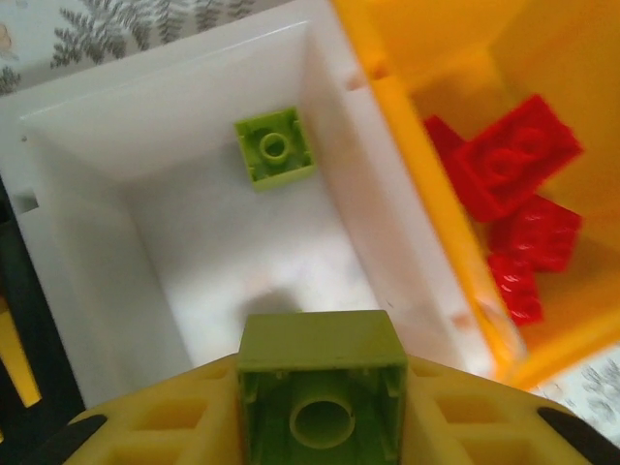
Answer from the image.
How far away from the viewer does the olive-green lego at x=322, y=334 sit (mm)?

82 mm

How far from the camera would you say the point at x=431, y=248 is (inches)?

4.9 in

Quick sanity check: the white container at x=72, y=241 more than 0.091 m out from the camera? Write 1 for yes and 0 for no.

1

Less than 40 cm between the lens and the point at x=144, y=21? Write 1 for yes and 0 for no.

1

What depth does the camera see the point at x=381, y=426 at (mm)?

79 mm

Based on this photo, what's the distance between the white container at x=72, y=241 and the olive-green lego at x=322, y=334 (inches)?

3.5 in

